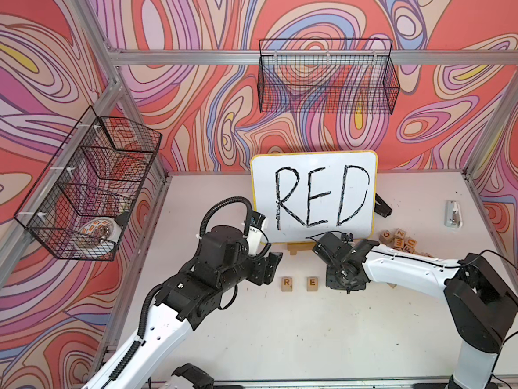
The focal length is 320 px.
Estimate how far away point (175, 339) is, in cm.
47.8
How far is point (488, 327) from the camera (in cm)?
47.5
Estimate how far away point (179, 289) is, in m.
0.516
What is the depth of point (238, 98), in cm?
103.5
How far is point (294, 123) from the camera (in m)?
1.107
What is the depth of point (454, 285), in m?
0.488
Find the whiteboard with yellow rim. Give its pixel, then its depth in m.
(298, 197), 0.912 m
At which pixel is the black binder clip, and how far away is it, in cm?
(382, 207), 109.6 cm
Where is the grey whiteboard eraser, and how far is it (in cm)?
(453, 210), 108.6 cm
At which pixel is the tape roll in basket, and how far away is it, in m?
(98, 227), 0.743 m
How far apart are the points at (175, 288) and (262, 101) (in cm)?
57.1
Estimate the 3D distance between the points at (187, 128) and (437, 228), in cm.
91.2
